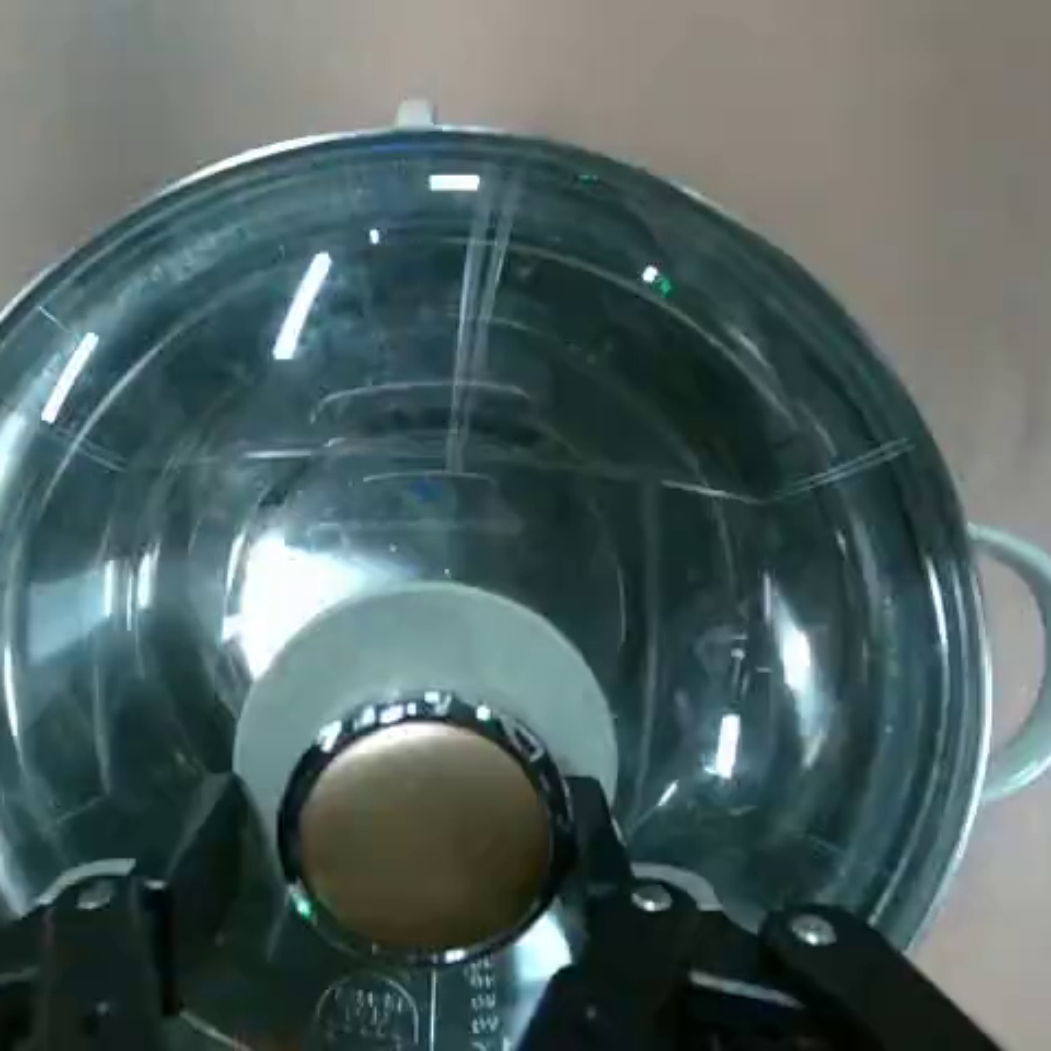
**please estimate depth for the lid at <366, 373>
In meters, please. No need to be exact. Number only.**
0.18

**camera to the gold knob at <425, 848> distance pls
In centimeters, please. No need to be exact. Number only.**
13

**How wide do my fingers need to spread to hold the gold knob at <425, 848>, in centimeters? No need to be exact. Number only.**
4

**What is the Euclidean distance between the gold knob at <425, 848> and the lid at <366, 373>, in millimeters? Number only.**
98

